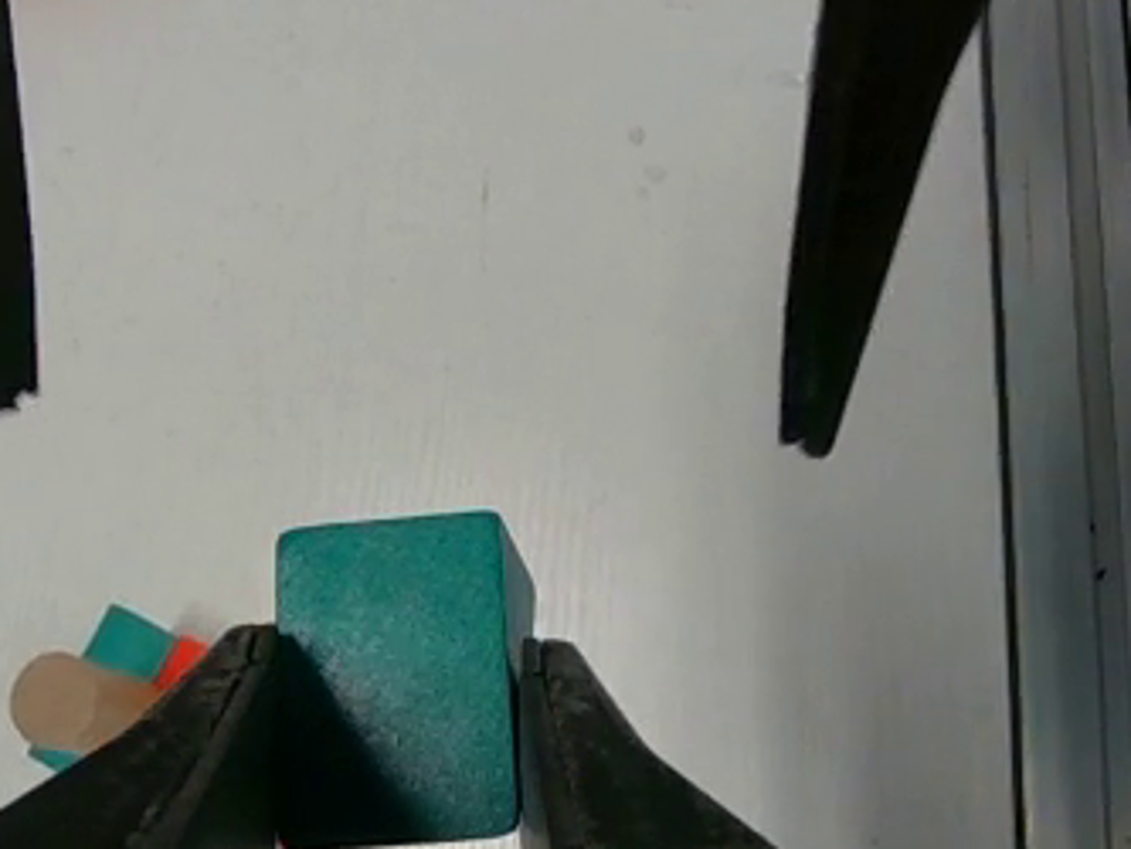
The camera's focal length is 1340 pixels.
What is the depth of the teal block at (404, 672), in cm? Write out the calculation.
Actual size ~ 3.5 cm
Edge pixels: (404, 521), (404, 843)
Size in pixels = 843 - 521 = 322 px
Distance = focal length * actual size / size in pixels = 1340 * 3.5 / 322 = 14.6 cm
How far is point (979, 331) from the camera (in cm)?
39.2
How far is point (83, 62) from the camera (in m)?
0.494
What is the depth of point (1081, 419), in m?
0.379
